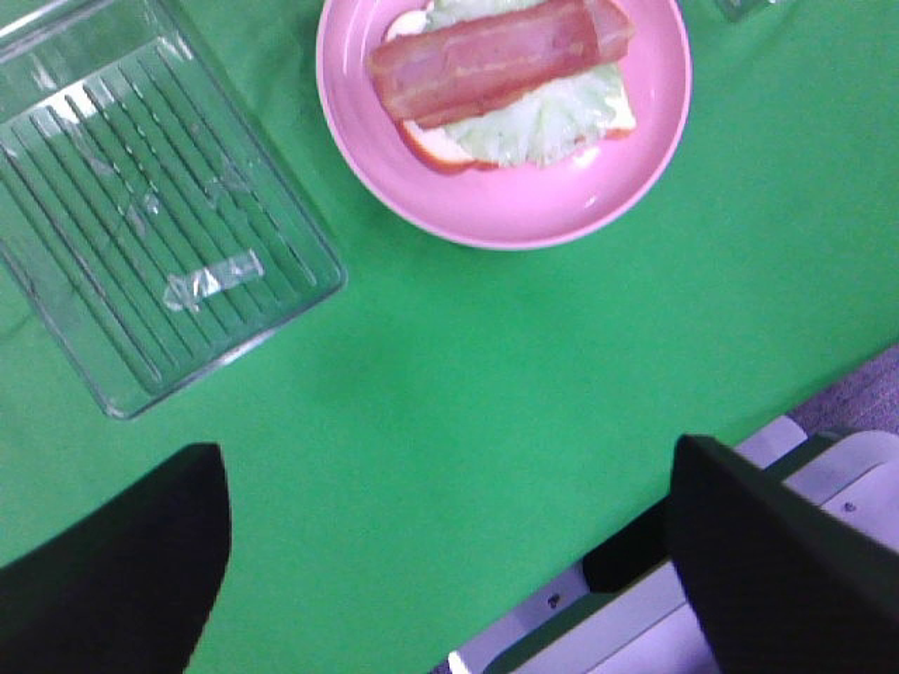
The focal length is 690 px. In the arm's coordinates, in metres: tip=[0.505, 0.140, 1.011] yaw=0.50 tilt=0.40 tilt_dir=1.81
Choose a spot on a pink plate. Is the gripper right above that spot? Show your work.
Pink plate: pixel (528, 207)
Spot straight below the gripper: (383, 371)
Error right in the picture ≈ 0.083 m
Error up in the picture ≈ 0.098 m
Picture right, in the arm's axes = (cos(yaw), sin(yaw)) = (cos(0.50), sin(0.50)) = (0.878, 0.479)
Picture up, in the arm's axes = (-sin(yaw), cos(yaw)) = (-0.479, 0.878)
Move = error right × picture right + error up × picture up = 0.083 × (0.878, 0.479) + 0.098 × (-0.479, 0.878) = (0.026, 0.126) m
Goal = tip + move = (0.505, 0.140) + (0.026, 0.126) = (0.531, 0.266) m
Distance to move = √(0.026² + 0.126²) = 0.129 m
Lined up (within 0.02 m)? 0.129 ≥ 0.02, so no
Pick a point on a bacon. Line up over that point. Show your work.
Bacon: pixel (444, 76)
Spot straight below the gripper: (383, 371)
Error right in the picture ≈ 0.028 m
Error up in the picture ≈ 0.162 m
Picture right, in the arm's axes = (cos(yaw), sin(yaw)) = (cos(0.50), sin(0.50)) = (0.878, 0.479)
Picture up, in the arm's axes = (-sin(yaw), cos(yaw)) = (-0.479, 0.878)
Move = error right × picture right + error up × picture up = 0.028 × (0.878, 0.479) + 0.162 × (-0.479, 0.878) = (-0.053, 0.156) m
Goal = tip + move = (0.505, 0.140) + (-0.053, 0.156) = (0.452, 0.296) m
Distance to move = √((-0.053)² + 0.156²) = 0.165 m
Lined up to begin with (within 0.02 m)? 0.165 ≥ 0.02, so no
